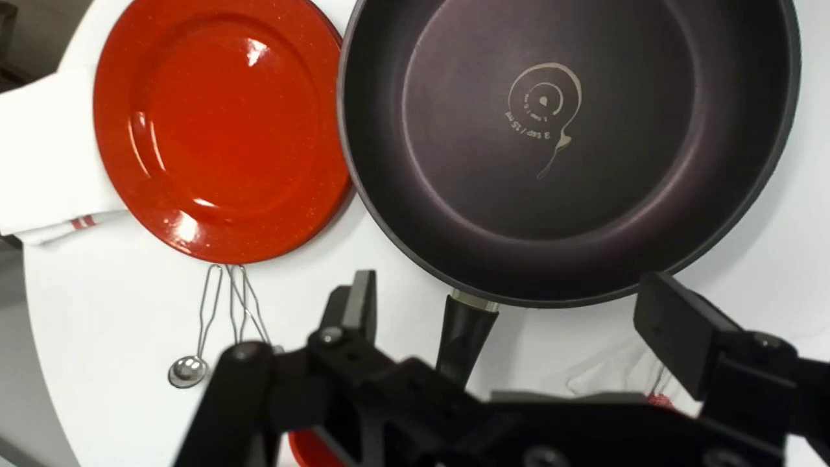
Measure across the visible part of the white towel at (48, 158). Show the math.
True size ≈ 15.3 cm
Opposite edges: (31, 83), (66, 234)
Apparent size = √((66 − 31)² + (234 − 83)²) = 155 px
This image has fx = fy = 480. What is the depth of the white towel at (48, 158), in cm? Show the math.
Distance = focal length × true size / apparent size = 480 × 15.3 / 155 = 47.4 cm
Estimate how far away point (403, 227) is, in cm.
37.8
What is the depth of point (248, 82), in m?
0.43
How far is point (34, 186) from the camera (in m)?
0.48
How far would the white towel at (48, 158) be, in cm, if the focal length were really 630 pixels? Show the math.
Distance = focal length × true size / apparent size = 630 × 15.3 / 155 = 62.2 cm
